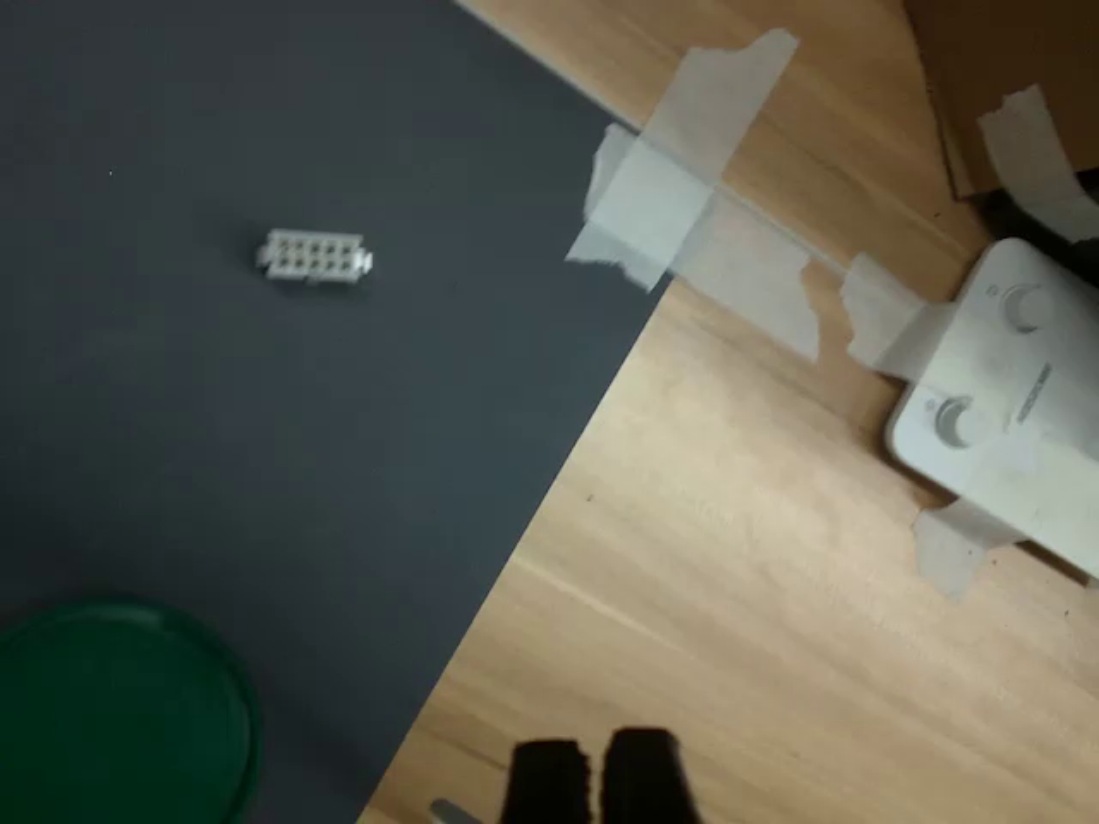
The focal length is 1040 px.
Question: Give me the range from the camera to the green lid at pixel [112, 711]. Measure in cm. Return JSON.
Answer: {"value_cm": 30.4}

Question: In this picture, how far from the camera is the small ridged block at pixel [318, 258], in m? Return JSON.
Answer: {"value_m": 0.288}

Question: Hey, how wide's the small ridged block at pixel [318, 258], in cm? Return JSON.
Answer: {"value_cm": 1.4}

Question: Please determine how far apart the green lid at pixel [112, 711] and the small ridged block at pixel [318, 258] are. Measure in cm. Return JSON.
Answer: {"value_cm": 14.4}

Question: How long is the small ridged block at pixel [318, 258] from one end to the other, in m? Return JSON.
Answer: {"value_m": 0.031}

